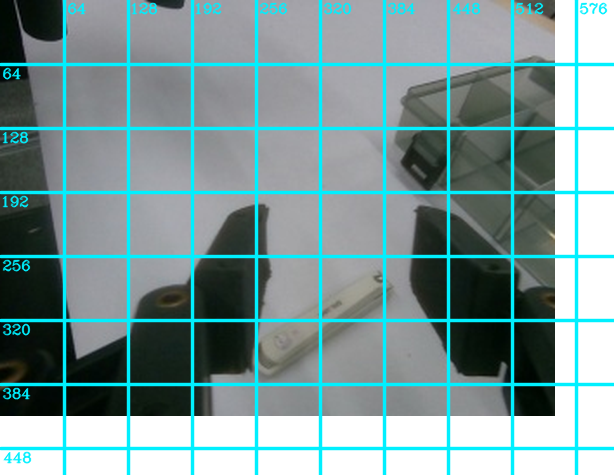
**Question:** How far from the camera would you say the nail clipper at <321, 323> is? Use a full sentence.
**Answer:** Looking through the camera, the nail clipper at <321, 323> is about 16.3 centimeters away.

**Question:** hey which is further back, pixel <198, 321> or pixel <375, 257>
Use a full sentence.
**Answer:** Ranking pixel <198, 321> and pixel <375, 257> by depth, the farther comes out as pixel <375, 257>.

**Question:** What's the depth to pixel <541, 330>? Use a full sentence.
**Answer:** In camera coordinates, pixel <541, 330> has a depth of 5.7 centimeters.

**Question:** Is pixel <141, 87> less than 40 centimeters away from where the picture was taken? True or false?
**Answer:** True.

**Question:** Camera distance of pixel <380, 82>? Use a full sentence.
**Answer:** Measured from the camera, pixel <380, 82> is 30.9 centimeters away.

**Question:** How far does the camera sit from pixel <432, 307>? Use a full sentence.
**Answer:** The camera is separated from pixel <432, 307> by 8.9 centimeters.

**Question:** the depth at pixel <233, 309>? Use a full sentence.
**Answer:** The image puts pixel <233, 309> at a depth of 7.3 centimeters.

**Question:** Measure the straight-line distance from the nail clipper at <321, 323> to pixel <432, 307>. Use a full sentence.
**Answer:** Pixel <432, 307> lies at a distance from the nail clipper at <321, 323> of about 8.0 centimeters.

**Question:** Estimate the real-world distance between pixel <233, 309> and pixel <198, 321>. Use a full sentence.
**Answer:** The real-world distance between pixel <233, 309> and pixel <198, 321> is approximately 1.1 centimeters.

